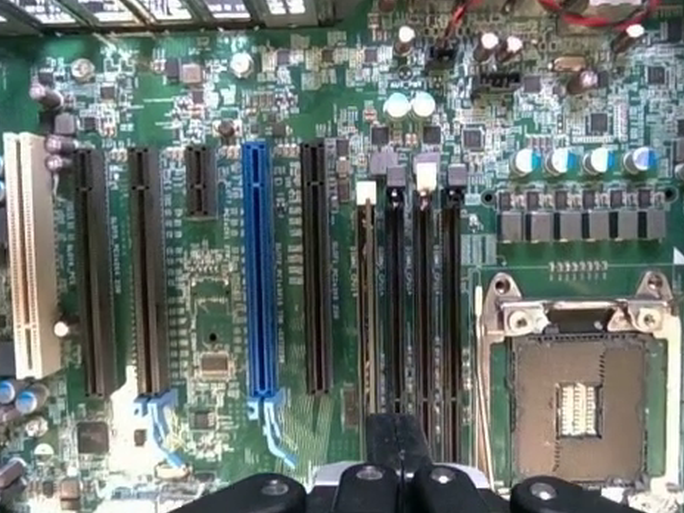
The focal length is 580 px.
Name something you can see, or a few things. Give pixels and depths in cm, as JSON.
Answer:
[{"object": "motherboard", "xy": [213, 305], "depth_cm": 21.3}]

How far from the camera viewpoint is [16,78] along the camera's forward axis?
210mm

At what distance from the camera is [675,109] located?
0.682 feet

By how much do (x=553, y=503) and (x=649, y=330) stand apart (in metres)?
0.133

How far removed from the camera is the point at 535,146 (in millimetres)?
209

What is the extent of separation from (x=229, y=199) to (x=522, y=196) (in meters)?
0.106

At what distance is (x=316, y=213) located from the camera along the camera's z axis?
0.206 m

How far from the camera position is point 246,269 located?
208mm

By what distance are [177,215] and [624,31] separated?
169 millimetres

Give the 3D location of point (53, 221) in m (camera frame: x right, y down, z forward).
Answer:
(-0.104, -0.013, 0.209)

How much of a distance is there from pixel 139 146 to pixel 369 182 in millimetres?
81

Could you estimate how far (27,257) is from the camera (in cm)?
19.9

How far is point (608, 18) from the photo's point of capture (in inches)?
7.62

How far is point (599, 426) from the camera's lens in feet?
0.696

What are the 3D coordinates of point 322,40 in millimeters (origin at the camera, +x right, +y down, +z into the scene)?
(-7, -77, 209)
